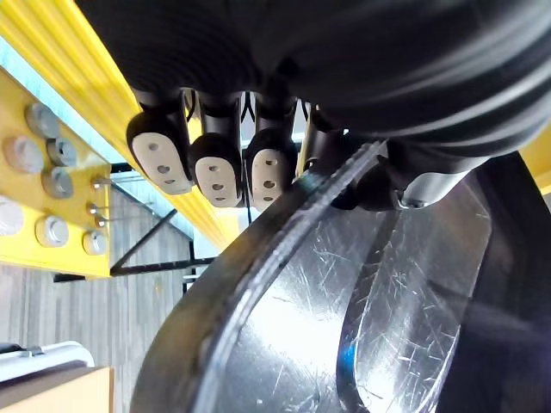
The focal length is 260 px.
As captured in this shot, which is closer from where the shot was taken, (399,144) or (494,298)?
(399,144)

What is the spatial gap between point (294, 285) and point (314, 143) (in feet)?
0.194

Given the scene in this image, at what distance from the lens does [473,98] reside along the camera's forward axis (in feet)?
0.178

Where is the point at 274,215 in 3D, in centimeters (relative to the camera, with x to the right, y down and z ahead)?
(-0.2, 0.0, 8.2)

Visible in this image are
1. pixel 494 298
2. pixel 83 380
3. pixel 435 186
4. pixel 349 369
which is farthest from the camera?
pixel 83 380

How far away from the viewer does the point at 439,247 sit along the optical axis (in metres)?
0.186

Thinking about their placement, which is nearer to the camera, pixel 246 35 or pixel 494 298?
pixel 246 35

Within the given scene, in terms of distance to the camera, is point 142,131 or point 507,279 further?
point 507,279

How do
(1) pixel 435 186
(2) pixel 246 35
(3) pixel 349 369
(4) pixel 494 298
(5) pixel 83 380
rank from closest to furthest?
(2) pixel 246 35 < (1) pixel 435 186 < (3) pixel 349 369 < (4) pixel 494 298 < (5) pixel 83 380

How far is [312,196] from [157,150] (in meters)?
0.058

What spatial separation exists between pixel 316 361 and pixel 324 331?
1.3 cm

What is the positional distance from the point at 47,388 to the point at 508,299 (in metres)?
0.456

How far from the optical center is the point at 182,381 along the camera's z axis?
0.060 metres

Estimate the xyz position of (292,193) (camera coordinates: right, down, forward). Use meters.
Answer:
(0.004, -0.008, 0.087)

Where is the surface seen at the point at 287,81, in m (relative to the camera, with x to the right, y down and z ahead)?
(0.002, -0.034, 0.065)

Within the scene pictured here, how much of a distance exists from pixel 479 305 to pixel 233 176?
225 mm

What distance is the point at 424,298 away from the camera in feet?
0.567

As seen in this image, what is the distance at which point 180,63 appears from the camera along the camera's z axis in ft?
0.215

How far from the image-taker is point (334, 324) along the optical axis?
0.400ft

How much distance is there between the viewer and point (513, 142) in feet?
0.206

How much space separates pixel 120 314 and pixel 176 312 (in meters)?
1.452

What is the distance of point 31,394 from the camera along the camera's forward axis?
251mm

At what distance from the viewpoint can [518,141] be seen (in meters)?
0.063
